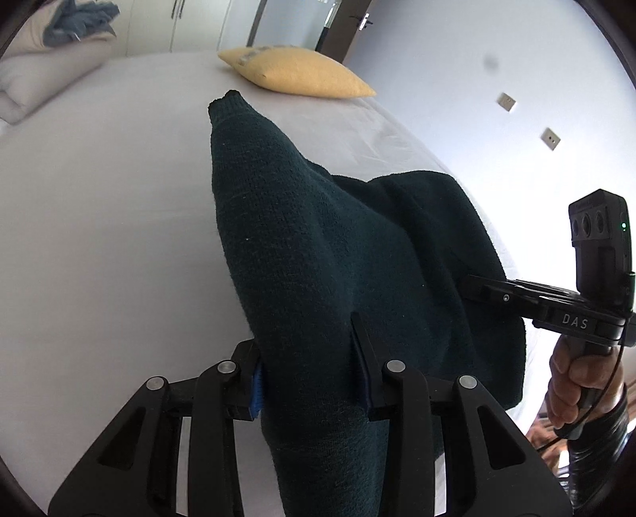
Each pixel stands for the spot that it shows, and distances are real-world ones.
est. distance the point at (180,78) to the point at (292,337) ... 35 inches
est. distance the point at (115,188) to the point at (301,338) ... 14 inches
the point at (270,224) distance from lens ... 4 inches
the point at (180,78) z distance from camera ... 22 inches
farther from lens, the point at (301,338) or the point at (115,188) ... the point at (115,188)
